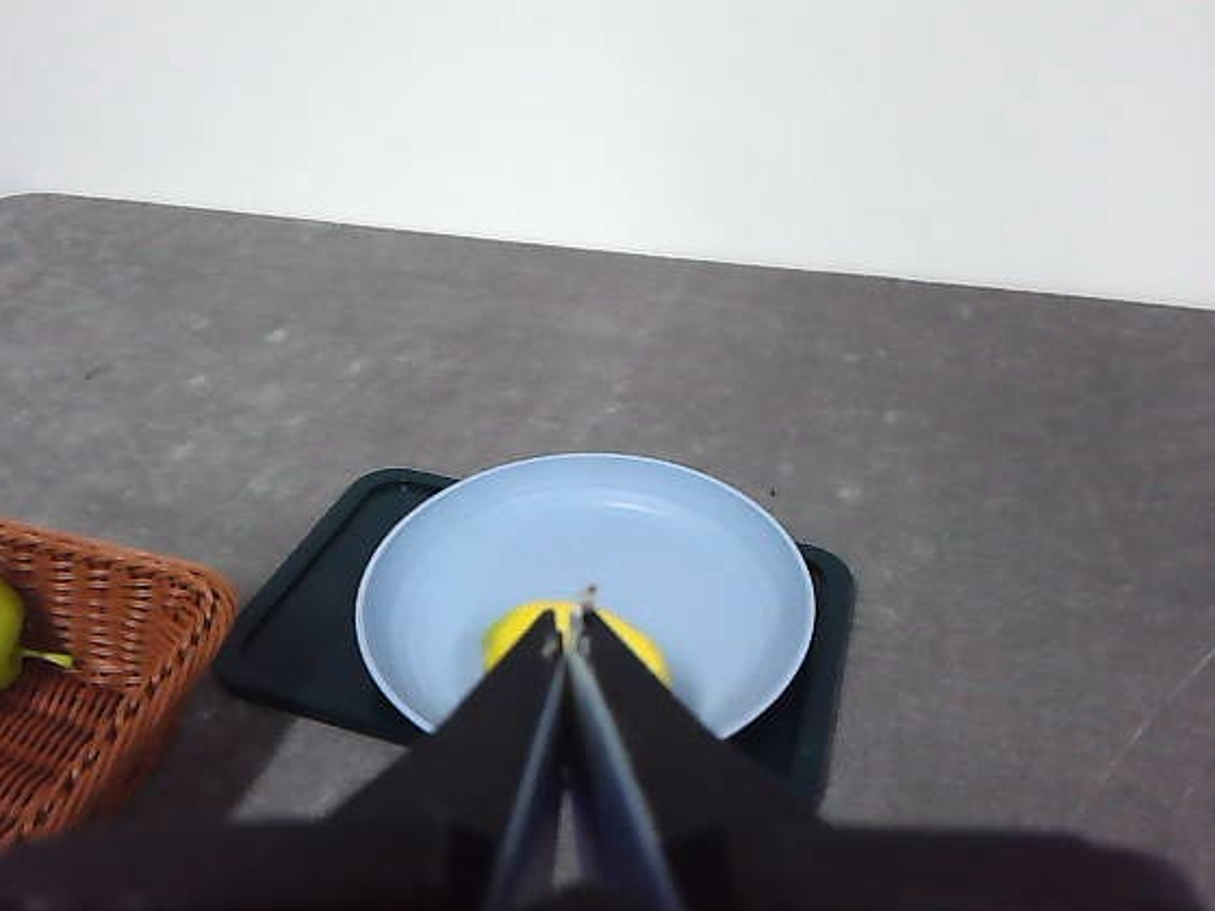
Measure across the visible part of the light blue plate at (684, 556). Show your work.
Actual size: about 19.7 cm
Edges: (361, 588), (812, 598)
Size in pixels = sqrt((812 - 361)^2 + (598 - 588)^2) = 451 px
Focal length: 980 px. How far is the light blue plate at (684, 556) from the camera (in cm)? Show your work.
Depth = focal length * actual size / size in pixels = 980 * 19.7 / 451 = 42.8 cm
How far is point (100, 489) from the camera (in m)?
0.558
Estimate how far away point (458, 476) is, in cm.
55.6
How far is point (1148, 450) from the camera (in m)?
0.553
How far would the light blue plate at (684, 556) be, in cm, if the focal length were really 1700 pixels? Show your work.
Depth = focal length * actual size / size in pixels = 1700 * 19.7 / 451 = 74.3 cm
